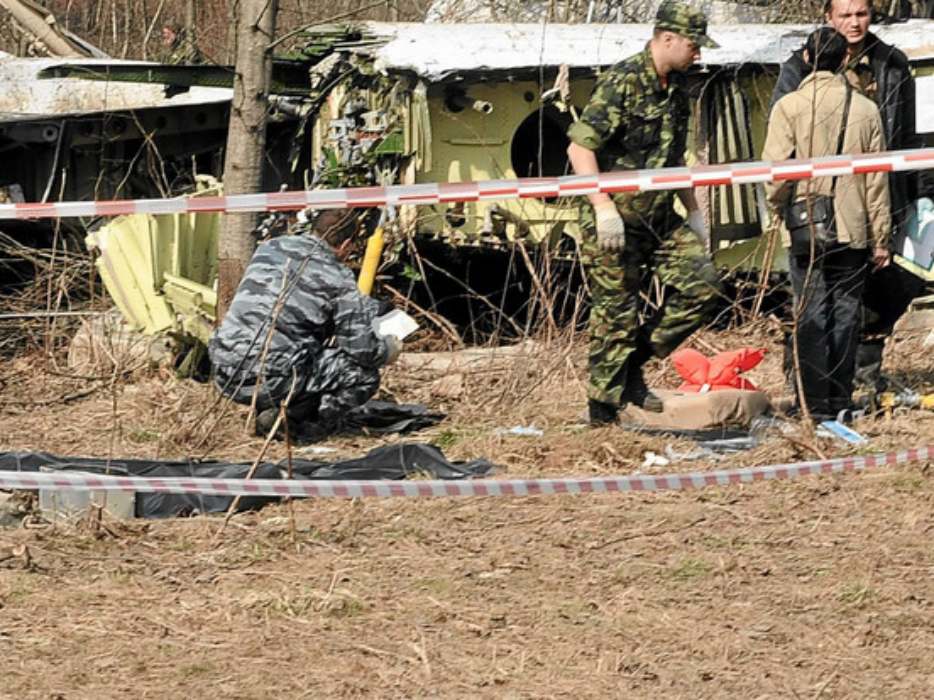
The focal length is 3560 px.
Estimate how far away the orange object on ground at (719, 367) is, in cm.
1551.6
